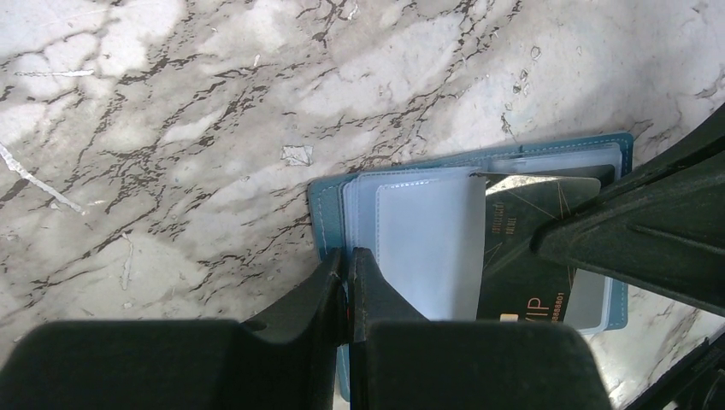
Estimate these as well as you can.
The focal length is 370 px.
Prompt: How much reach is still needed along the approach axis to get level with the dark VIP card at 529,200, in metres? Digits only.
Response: 0.022

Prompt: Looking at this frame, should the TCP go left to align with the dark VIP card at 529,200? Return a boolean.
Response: false

